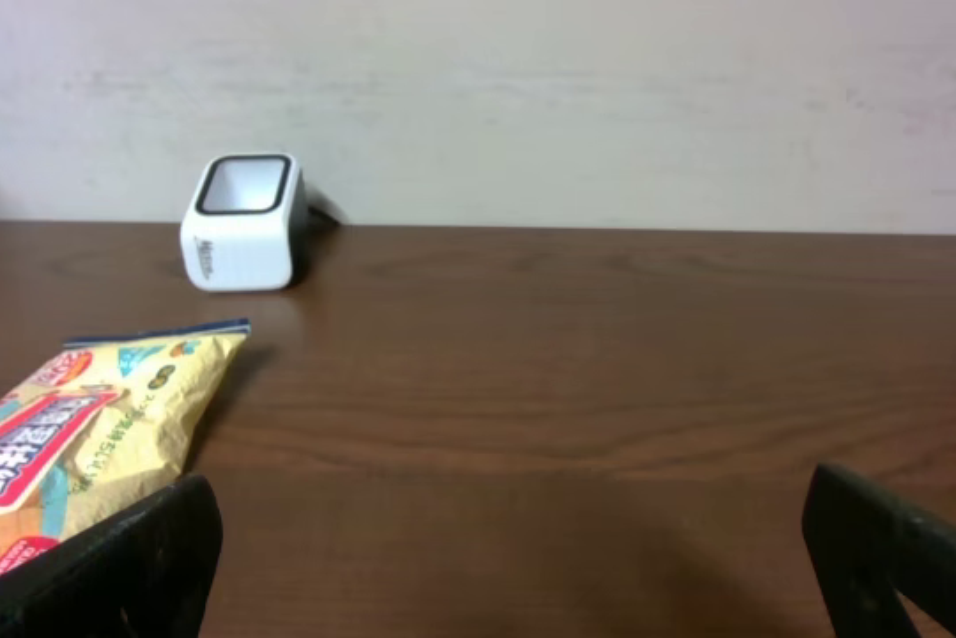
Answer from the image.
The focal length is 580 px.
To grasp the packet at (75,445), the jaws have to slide left.
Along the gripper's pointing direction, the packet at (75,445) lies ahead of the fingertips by one hundred sixty-three millimetres.
